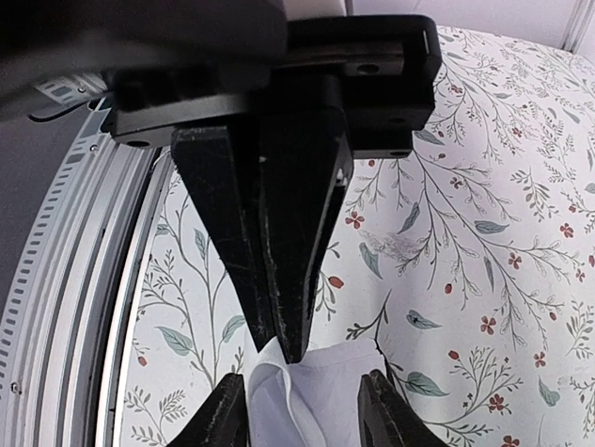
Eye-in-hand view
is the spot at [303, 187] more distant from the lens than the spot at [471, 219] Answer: No.
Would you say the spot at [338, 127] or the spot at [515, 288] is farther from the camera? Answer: The spot at [515, 288].
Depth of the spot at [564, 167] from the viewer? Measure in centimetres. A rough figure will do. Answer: 26 centimetres.
